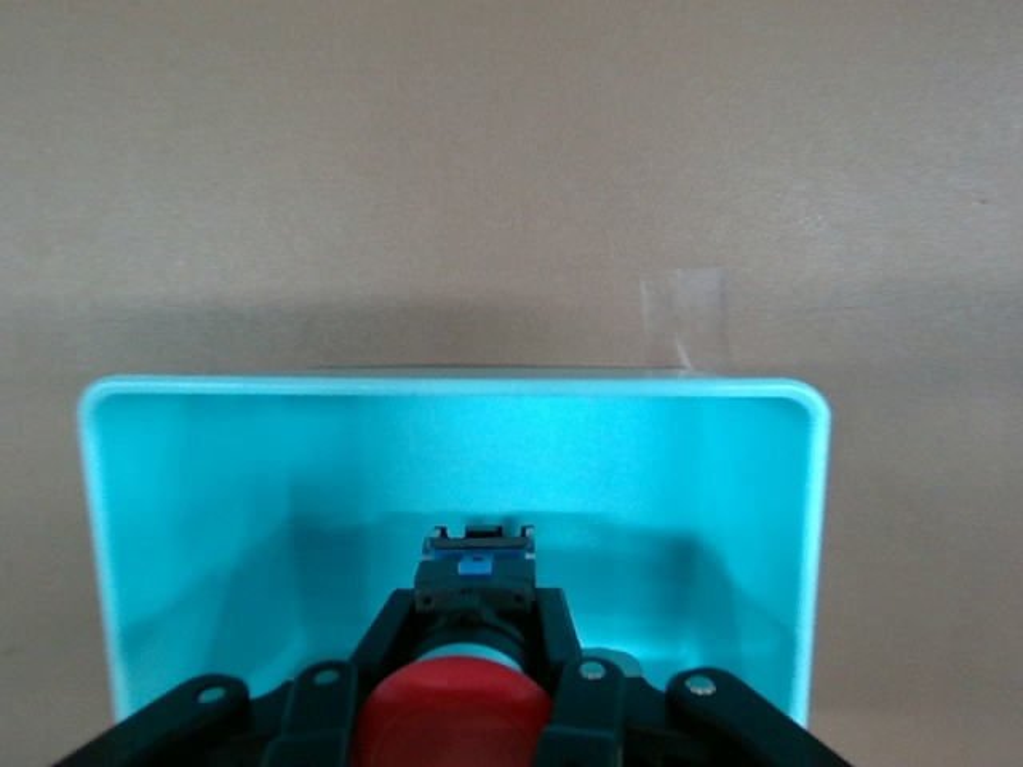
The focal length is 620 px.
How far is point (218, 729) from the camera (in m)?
0.102
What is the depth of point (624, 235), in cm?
17.4
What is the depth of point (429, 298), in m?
0.180
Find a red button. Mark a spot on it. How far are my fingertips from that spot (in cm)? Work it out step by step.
Where the fingertips would meet: at (477, 624), depth ≈ 16.4 cm
Red button: at (449, 727), depth ≈ 10.1 cm
Forward = object depth - fingertip depth = 10.1 - 16.4 = -6.3 cm
Right of the fingertips ≈ -0.1 cm
Down from the fingertips ≈ -0.7 cm
Total distance = √(forward² + right² + down²) = √((-6.3)² + (-0.1)² + (-0.7)²) = 6.3 cm
